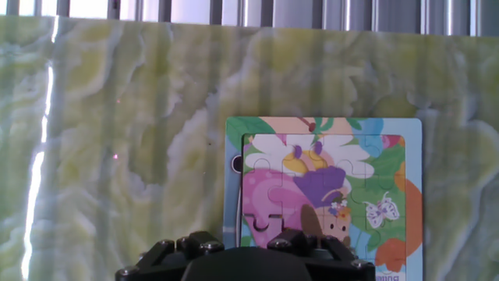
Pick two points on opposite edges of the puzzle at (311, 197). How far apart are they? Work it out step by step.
True span ≈ 13.8 cm
Opposite edges: (225, 197), (410, 199)
Apparent span = √((410 - 225)² + (199 - 197)²) = 185 px
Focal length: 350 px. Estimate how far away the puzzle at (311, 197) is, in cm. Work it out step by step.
Depth = focal length × true span / apparent span = 350 × 13.8 / 185 = 26.1 cm
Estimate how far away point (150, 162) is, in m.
0.269
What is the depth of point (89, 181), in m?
0.268
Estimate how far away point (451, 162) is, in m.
0.268
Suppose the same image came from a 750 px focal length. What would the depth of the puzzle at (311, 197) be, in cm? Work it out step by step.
Depth = focal length × true span / apparent span = 750 × 13.8 / 185 = 55.9 cm
